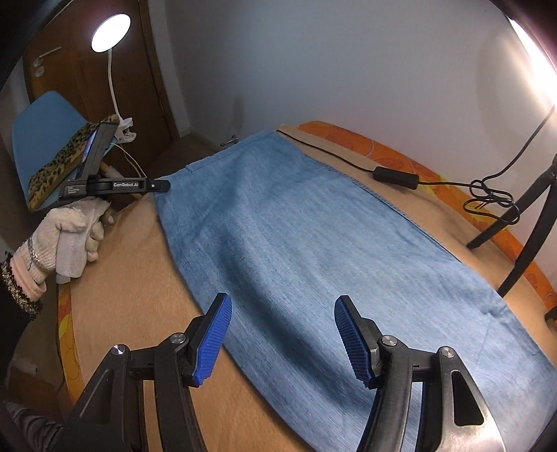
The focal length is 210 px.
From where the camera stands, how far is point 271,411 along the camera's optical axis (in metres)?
0.131

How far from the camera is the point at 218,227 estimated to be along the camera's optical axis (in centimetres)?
25.3

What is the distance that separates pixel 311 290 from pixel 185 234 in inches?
6.57

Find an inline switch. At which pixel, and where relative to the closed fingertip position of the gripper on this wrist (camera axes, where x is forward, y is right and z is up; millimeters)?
(395, 177), offset (152, 172, 126)

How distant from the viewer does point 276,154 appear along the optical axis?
348 millimetres

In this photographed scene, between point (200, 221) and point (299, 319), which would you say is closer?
point (299, 319)

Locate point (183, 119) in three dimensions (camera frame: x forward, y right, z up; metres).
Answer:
(1.166, -0.645, 0.787)

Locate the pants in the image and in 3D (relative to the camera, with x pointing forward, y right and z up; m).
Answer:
(296,226), at (0.246, 0.019, 0.012)

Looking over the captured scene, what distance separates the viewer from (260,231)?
0.245 metres

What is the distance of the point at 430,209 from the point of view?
0.831 ft

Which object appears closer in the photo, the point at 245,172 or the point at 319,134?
the point at 245,172

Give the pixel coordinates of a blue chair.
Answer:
(41,138)

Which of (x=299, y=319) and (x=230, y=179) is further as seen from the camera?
(x=230, y=179)

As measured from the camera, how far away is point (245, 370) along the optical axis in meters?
0.152

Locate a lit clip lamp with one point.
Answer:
[109, 31]

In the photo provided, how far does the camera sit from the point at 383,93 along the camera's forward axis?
0.297 meters

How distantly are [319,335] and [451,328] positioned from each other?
0.142 meters

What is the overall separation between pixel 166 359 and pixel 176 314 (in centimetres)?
14.1

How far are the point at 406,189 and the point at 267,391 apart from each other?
12.42 inches

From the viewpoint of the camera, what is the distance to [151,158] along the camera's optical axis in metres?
1.115

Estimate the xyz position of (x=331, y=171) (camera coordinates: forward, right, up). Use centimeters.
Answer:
(31.1, 7.9, 10.1)
